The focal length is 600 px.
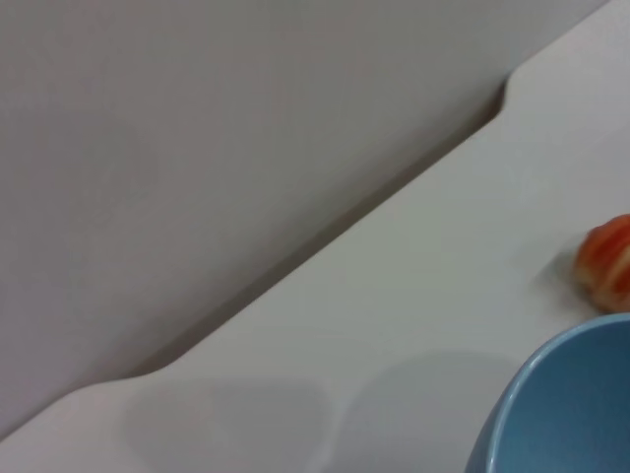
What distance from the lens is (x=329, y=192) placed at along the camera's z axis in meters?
0.397

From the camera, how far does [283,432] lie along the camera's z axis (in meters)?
0.313

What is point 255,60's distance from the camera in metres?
0.276

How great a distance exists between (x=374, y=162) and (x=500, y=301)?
127mm

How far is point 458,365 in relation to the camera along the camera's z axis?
333mm

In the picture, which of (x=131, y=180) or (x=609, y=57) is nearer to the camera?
(x=131, y=180)

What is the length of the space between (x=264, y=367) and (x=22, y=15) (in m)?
0.212

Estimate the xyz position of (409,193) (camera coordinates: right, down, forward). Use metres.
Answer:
(0.068, -0.031, 0.408)

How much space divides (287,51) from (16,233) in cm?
14.6

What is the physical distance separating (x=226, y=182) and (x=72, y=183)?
0.088m

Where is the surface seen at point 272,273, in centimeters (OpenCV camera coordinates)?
(-2.5, 2.3, 40.7)

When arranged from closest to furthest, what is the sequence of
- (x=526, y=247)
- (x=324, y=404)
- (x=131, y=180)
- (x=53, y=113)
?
(x=53, y=113)
(x=131, y=180)
(x=324, y=404)
(x=526, y=247)

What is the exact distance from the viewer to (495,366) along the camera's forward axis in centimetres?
33.2

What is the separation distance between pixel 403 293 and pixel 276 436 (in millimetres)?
113

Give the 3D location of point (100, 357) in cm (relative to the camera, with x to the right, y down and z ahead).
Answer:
(-11.5, 6.5, 33.4)

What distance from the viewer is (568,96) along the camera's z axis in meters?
0.463

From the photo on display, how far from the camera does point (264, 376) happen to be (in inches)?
13.05

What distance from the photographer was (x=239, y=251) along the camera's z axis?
0.366m

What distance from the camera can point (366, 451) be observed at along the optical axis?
1.005 ft

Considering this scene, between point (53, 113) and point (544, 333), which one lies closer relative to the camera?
point (53, 113)

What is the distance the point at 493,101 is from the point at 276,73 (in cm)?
25.9

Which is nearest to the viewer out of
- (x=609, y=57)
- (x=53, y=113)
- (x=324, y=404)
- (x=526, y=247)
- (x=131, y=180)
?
(x=53, y=113)
